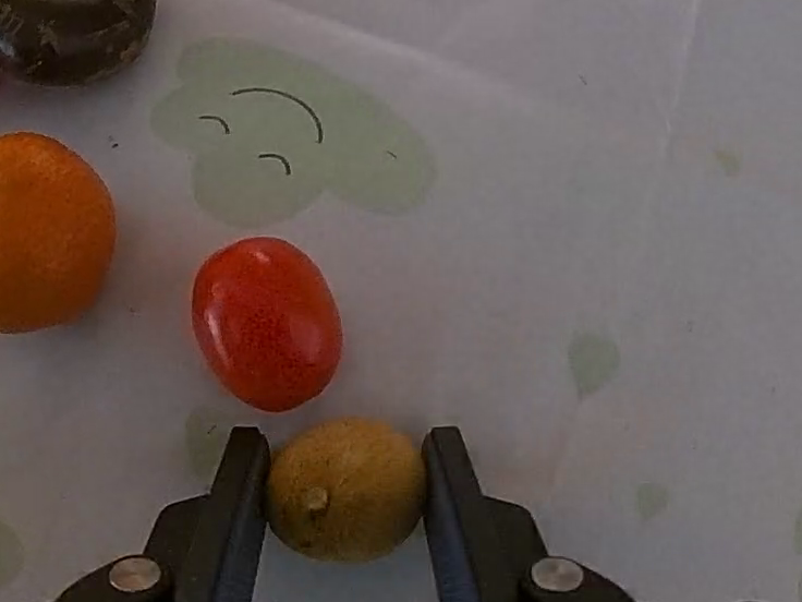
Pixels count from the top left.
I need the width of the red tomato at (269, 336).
About 25 mm.

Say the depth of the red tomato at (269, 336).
That's 113 mm.

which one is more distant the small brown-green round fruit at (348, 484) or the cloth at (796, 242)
It's the cloth.

